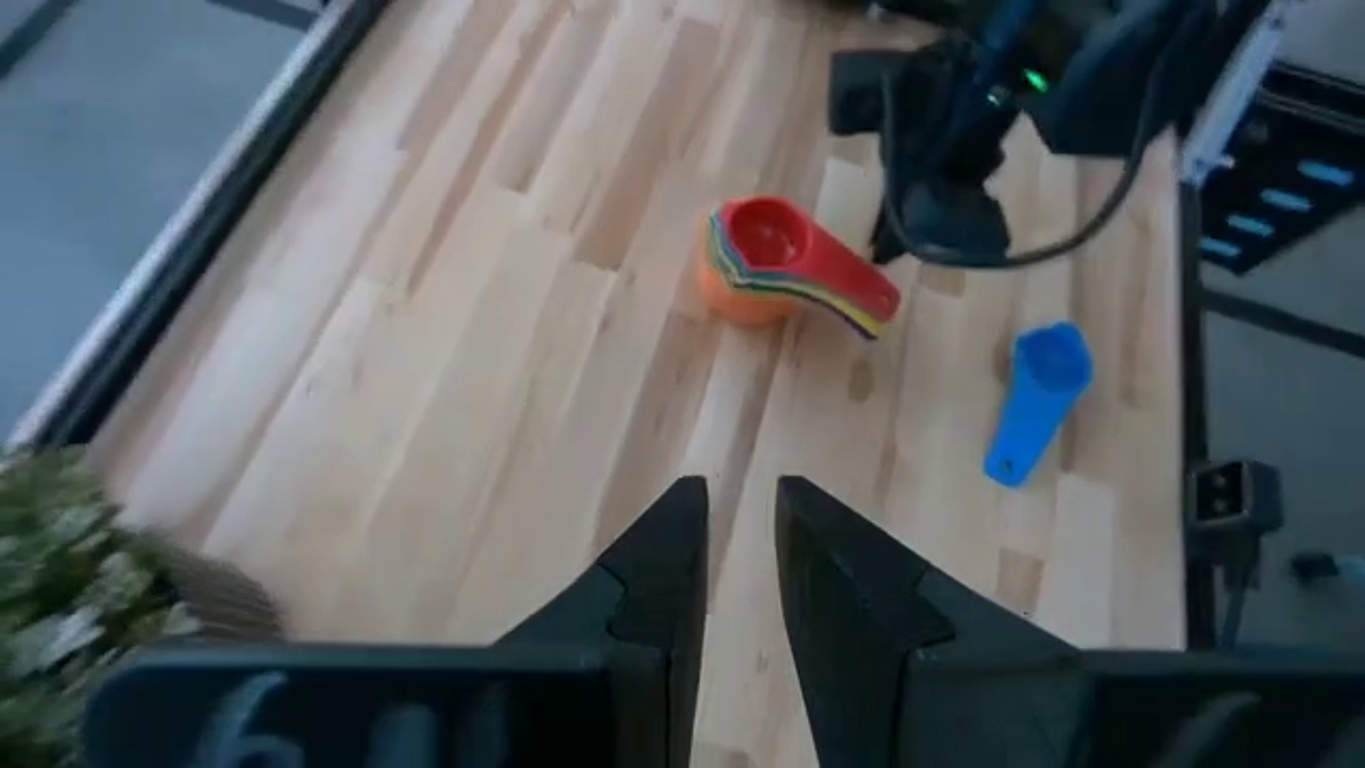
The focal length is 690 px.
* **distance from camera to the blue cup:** 51.6 centimetres
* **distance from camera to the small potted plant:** 25.1 centimetres
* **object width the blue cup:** 4.5 centimetres
